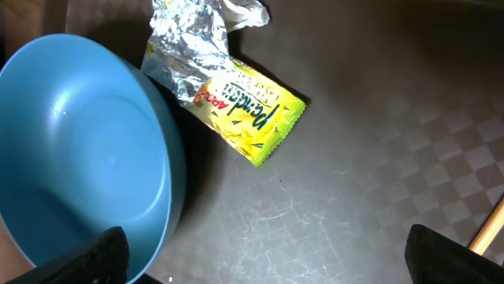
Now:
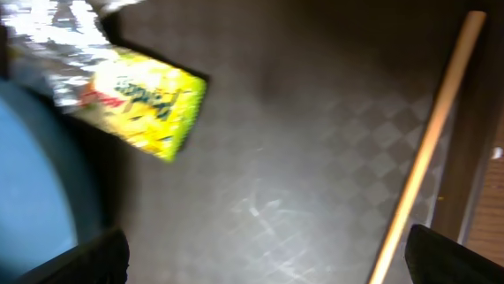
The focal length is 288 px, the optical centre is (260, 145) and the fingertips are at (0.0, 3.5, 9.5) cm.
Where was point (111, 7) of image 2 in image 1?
[239, 26]
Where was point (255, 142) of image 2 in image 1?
[336, 162]
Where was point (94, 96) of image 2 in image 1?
[205, 96]
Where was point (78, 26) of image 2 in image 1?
[207, 36]
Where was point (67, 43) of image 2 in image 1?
[193, 48]
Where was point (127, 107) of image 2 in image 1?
[230, 111]
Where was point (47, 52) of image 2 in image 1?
[175, 52]
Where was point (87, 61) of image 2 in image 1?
[206, 66]
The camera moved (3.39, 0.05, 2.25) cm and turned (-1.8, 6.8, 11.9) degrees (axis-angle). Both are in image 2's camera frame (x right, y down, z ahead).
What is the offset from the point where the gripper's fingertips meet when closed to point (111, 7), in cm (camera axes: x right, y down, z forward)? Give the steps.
In image 1: (239, 26)
Lens distortion: small
With the camera's turn undone = (239, 26) rotated by (1.8, -6.8, -11.9) degrees = (178, 23)
Disparity in x = 178 - 111 = 67 px
Pixels from centre = 178 - 260 = -82 px
Depth = (focal length × move right - pixels from centre × move ahead) / disparity = (288 × 3.39 - (-82) × 2.25) / 67 = (976.32 - (-184.5)) / 67 = 1160.82 / 67 = 17.3 cm
Right of the camera ≈ -9.1 cm
Down from the camera ≈ -8.4 cm
Offset = (right, down, depth) - fingertips = (-9.1, -8.4, 17.3) - (0.0, 3.5, 9.5) = (-9.1, -11.9, 7.8) cm
Would the fingertips close on that exact spot? no
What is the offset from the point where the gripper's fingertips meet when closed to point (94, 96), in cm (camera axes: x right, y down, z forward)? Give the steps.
In image 1: (205, 96)
Lens distortion: small
With the camera's turn undone = (205, 96) rotated by (1.8, -6.8, -11.9) degrees = (158, 101)
Disparity in x = 158 - 94 = 64 px
Pixels from centre = 158 - 260 = -102 px
Depth = (focal length × move right - pixels from centre × move ahead) / disparity = (288 × 3.39 - (-102) × 2.25) / 64 = (976.32 - (-229.5)) / 64 = 1205.82 / 64 = 18.8 cm
Right of the camera ≈ -11.0 cm
Down from the camera ≈ -3.2 cm
Offset = (right, down, depth) - fingertips = (-11.0, -3.2, 18.8) - (0.0, 3.5, 9.5) = (-11.0, -6.7, 9.3) cm
Would the fingertips close on that exact spot? no
